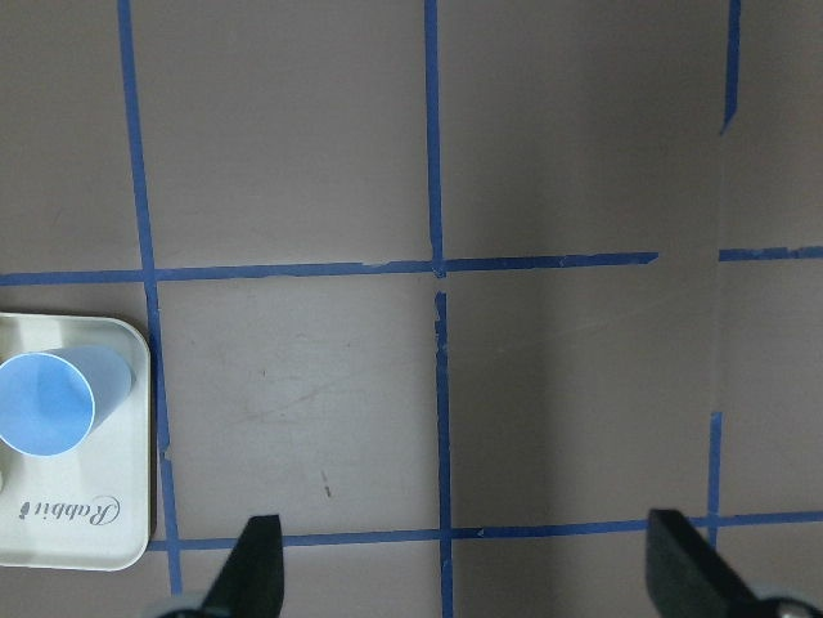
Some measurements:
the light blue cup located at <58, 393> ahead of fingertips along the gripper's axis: 32.3 centimeters
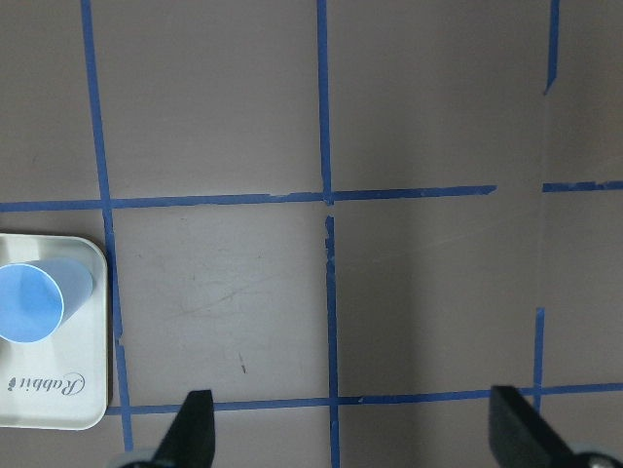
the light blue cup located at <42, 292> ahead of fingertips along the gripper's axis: 32.2 centimeters
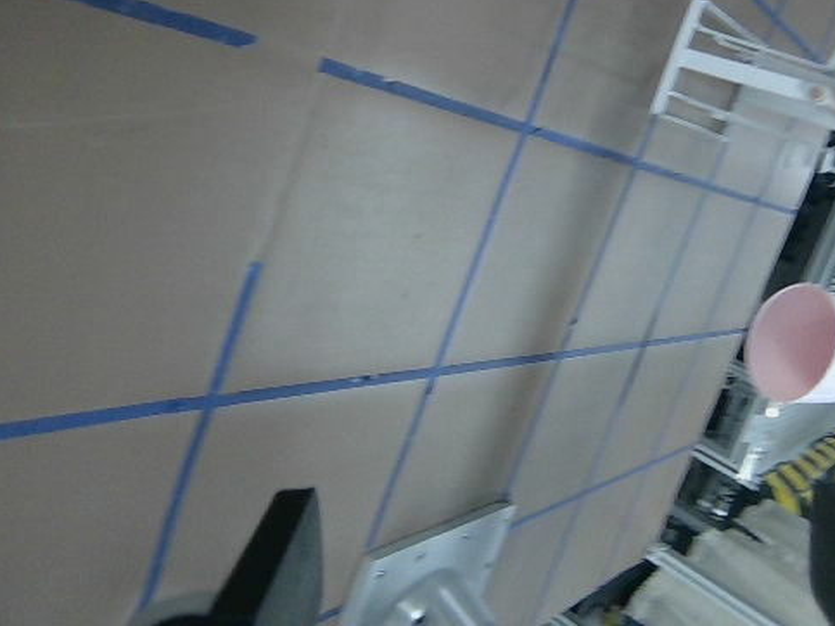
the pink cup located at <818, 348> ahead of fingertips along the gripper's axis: 36.1 centimeters
